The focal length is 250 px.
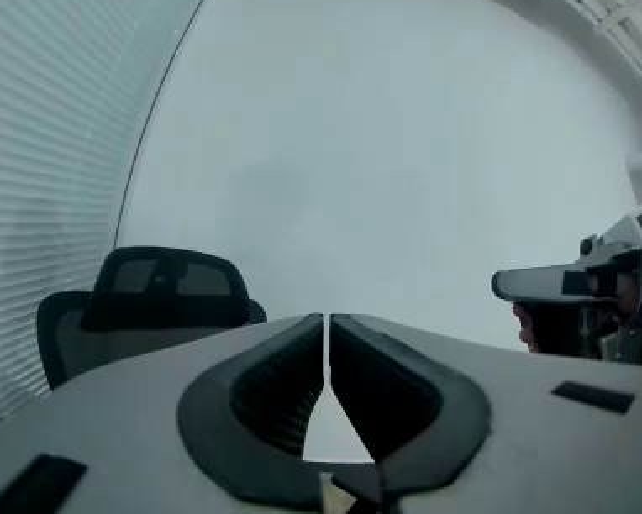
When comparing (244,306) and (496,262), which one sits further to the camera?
(496,262)

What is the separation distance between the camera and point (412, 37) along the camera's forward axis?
0.811 m

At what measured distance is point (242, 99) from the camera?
2.570ft

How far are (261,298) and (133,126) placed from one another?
0.666m

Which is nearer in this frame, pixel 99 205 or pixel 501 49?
pixel 99 205

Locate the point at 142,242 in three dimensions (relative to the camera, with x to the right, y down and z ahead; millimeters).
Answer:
(-514, -18, 653)

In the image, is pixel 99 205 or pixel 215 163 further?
pixel 215 163

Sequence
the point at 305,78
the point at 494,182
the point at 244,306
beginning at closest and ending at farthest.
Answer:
1. the point at 244,306
2. the point at 305,78
3. the point at 494,182

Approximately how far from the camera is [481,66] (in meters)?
0.865

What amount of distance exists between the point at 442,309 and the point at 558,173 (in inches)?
38.99

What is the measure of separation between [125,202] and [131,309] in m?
0.292

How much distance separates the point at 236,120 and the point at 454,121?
0.899m

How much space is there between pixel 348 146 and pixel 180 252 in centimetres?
66.2

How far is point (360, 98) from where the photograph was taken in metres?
0.835

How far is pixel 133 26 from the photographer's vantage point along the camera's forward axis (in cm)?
32.4

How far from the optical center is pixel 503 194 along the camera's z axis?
3.184ft

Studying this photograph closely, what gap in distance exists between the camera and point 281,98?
80.0 centimetres

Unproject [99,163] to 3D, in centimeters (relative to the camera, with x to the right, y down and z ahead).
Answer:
(-49.5, -17.6, 43.2)

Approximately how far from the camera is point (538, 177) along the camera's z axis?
3.245 ft

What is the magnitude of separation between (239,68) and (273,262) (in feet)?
2.466

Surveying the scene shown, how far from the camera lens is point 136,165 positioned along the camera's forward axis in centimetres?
54.6

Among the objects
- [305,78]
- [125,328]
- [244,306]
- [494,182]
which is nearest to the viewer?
[125,328]

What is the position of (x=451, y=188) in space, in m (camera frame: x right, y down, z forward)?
(0.532, -0.257, 0.933)
